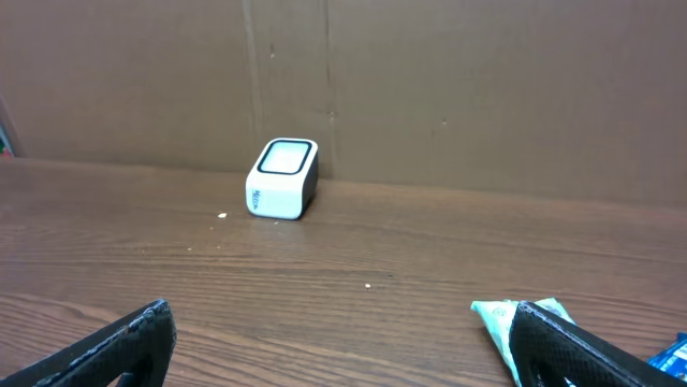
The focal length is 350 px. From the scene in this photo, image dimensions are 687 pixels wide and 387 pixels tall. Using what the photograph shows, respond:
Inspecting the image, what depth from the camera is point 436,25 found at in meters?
0.52

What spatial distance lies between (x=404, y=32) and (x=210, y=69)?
0.35 meters

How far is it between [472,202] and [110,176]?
69.5cm

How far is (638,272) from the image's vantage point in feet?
1.30

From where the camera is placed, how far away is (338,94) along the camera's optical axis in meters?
0.59

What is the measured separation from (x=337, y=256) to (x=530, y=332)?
1.182 ft

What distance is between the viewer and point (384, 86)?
0.57 metres

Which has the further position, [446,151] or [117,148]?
[117,148]

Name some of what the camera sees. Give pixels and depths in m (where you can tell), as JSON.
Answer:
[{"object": "small white box", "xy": [283, 176], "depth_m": 0.514}, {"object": "teal packet", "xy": [509, 314]}, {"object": "brown cardboard wall", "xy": [429, 97], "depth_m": 0.560}]

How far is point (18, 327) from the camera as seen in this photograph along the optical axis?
34.0 cm

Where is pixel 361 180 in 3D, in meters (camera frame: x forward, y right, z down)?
(0.648, 0.039, -0.022)

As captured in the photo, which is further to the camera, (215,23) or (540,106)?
(215,23)

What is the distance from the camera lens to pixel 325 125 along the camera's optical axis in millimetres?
622

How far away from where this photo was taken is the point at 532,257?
1.403ft

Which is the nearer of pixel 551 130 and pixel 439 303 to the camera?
pixel 439 303

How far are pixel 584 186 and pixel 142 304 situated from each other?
2.123 feet

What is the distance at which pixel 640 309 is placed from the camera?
1.136 ft

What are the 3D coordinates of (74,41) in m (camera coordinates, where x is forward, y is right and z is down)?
(0.684, -0.527, -0.298)
